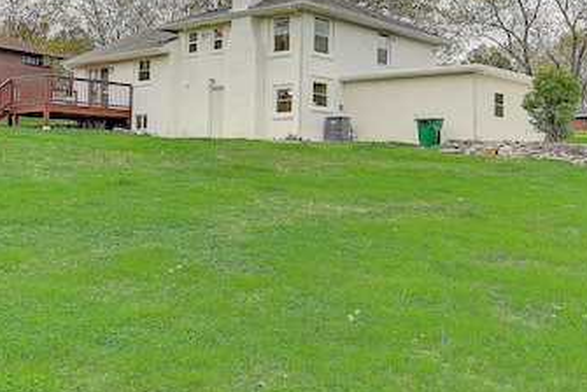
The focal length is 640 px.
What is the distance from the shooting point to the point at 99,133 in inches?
767

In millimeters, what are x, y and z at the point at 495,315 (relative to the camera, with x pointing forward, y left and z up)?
(4967, -1576, -935)

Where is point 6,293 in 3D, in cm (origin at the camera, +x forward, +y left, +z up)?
(527, 211, -70)

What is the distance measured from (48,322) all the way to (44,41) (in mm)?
45552

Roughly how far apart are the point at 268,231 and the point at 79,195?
3.21 metres

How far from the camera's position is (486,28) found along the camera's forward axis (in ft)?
104

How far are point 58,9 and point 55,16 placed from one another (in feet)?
2.79

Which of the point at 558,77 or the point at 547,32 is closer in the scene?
the point at 558,77

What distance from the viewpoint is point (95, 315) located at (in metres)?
4.88

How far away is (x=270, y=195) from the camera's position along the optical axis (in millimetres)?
10123

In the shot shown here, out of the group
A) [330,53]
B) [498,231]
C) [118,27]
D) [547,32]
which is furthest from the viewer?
[118,27]

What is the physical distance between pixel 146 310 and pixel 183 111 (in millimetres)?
21046

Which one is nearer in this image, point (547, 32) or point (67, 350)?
point (67, 350)

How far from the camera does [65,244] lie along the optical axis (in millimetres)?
6811

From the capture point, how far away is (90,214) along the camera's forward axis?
27.0 feet

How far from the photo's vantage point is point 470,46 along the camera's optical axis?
34.2 meters

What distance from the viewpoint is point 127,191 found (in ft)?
32.4

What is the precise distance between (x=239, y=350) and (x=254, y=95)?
60.9 feet

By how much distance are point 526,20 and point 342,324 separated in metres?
30.1

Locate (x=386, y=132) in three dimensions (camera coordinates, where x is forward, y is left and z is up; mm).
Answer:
(21566, -3167, 2179)

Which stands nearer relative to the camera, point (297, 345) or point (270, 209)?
point (297, 345)

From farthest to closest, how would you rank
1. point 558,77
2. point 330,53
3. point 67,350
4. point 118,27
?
point 118,27, point 330,53, point 558,77, point 67,350

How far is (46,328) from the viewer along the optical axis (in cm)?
462
